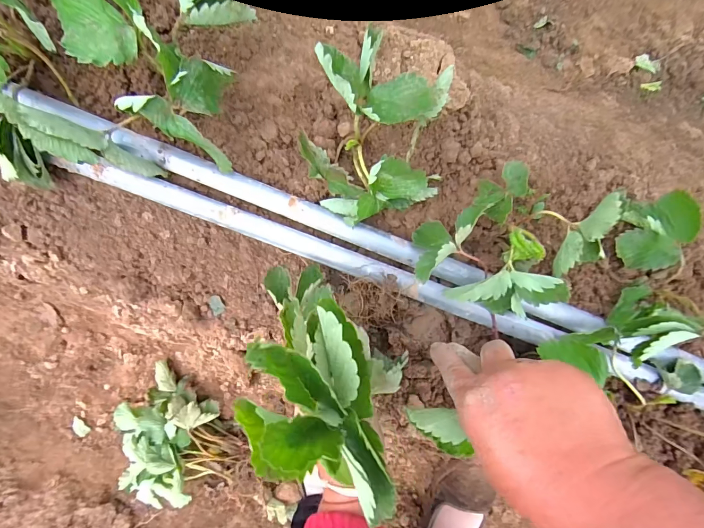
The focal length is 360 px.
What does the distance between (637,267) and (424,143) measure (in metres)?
0.23

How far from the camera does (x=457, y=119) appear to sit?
0.34 m

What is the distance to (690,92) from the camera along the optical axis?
1.706 ft

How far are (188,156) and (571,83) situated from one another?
523mm

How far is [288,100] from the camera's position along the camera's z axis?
343 mm

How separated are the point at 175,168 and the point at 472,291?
0.29 meters

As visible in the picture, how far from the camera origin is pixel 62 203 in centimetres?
36.3

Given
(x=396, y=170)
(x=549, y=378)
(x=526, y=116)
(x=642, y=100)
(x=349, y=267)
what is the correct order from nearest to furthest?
(x=549, y=378) < (x=396, y=170) < (x=349, y=267) < (x=526, y=116) < (x=642, y=100)

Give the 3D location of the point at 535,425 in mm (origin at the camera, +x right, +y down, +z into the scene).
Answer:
(103, 90, 202)

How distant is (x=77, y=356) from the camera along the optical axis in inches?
23.92

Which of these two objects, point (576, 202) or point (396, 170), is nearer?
point (396, 170)

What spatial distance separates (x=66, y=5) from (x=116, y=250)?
203mm

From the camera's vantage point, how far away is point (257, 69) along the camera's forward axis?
332mm

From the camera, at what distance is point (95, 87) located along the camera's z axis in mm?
354

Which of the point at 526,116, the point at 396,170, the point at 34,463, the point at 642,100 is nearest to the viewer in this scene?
the point at 396,170

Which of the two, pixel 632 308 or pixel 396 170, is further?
pixel 632 308

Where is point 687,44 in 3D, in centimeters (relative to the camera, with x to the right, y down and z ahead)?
(47.8, -31.3, 51.4)

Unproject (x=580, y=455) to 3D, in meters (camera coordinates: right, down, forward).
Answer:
(0.119, 0.099, 0.187)

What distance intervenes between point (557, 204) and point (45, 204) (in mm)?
508

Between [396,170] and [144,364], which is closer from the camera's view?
[396,170]

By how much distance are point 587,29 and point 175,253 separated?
62.9 centimetres

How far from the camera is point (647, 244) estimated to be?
322mm

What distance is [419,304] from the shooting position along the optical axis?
0.34 metres
